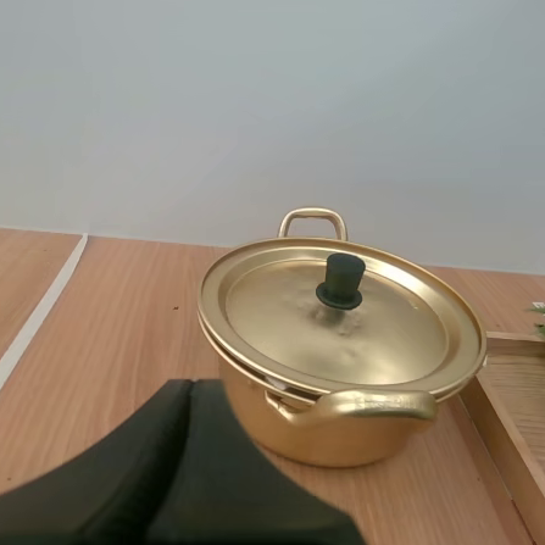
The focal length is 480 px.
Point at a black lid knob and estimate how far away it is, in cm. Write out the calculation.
Pixel: (339, 293)
Edge pixels: (337, 307), (343, 254)
Size in pixels = sqrt((343 - 337)^2 + (307 - 254)^2) = 53 px
Real size: about 3.1 cm
Distance from the camera = focal length * real size / size in pixels = 480 * 3.1 / 53 = 28.1 cm
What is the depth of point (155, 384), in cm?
31.8
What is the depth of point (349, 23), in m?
0.389
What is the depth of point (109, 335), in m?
0.358
